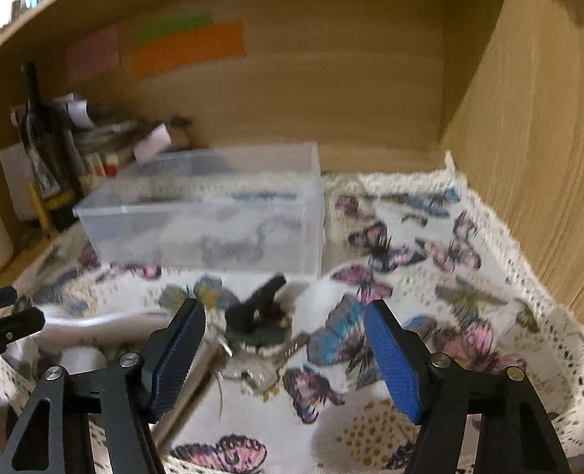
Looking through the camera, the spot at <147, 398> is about 2.2 in away.
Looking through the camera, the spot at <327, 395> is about 6.2 in away.
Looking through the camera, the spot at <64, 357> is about 5.2 in away.
